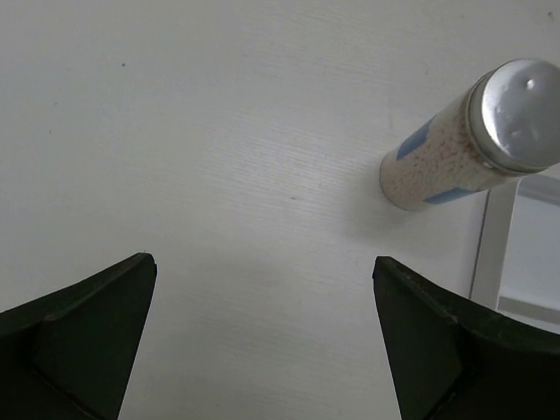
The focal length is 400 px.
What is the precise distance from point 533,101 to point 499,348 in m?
0.179

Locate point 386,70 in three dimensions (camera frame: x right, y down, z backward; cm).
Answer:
(9.6, -12.5, -35.7)

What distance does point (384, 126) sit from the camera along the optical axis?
1.146 feet

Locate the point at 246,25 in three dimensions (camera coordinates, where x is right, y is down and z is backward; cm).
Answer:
(-3.0, -16.3, -35.2)

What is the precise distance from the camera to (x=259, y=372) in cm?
30.9

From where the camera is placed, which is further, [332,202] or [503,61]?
[503,61]

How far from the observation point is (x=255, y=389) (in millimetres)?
307

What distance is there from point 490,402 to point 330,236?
0.263 meters

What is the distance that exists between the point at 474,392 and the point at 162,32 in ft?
1.176

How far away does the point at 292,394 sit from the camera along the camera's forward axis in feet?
1.014

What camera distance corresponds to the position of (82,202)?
1.040 ft

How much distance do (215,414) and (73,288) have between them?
24.1 cm

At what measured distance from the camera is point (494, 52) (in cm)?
36.9

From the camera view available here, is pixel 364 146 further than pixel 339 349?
Yes

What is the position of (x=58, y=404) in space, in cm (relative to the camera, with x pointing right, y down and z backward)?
(-4.9, 4.3, -8.5)

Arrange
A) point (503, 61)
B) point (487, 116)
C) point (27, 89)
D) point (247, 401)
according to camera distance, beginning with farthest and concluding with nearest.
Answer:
1. point (503, 61)
2. point (27, 89)
3. point (247, 401)
4. point (487, 116)

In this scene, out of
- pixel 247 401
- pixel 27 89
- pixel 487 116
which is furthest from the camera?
pixel 27 89

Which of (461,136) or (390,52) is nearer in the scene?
(461,136)

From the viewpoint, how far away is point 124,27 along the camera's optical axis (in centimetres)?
34.2

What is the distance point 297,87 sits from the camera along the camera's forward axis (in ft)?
1.140

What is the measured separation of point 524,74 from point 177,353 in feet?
0.960

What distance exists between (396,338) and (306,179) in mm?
225

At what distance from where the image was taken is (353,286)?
32.6 centimetres
